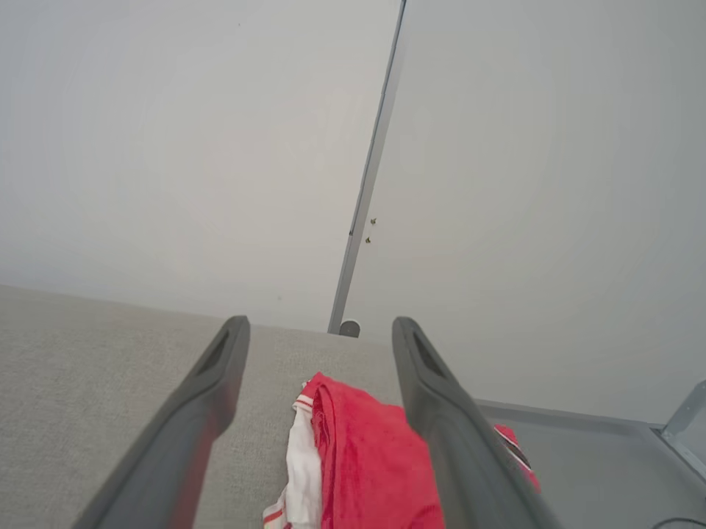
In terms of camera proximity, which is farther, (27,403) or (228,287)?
(228,287)

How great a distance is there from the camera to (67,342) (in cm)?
33.9

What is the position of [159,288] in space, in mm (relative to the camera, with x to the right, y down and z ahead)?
(-354, 45, 634)

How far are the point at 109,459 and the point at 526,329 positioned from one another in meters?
0.769

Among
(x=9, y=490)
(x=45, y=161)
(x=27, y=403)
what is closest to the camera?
(x=9, y=490)

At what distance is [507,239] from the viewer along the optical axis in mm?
711

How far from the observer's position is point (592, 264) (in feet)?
2.485

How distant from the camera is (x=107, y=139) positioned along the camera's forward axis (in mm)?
526

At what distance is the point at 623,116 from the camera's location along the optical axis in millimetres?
646

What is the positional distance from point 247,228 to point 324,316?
22.3 cm

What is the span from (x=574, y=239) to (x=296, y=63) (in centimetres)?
59.5

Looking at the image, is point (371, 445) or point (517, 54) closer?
point (371, 445)

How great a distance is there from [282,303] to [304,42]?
0.432 meters

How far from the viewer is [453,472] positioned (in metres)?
0.071

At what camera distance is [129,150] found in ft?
1.763

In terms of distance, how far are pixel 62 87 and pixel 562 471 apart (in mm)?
1189

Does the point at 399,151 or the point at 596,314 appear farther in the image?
the point at 596,314

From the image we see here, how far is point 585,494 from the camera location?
0.791m

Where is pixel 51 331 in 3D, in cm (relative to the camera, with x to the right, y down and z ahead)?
(-31.6, 7.1, 34.8)

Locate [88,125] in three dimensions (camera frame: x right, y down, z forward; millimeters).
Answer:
(-404, -214, 513)

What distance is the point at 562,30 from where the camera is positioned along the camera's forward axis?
571mm

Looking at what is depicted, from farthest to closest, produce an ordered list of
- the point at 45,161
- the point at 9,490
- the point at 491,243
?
the point at 491,243
the point at 45,161
the point at 9,490

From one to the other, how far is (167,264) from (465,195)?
54.2 cm
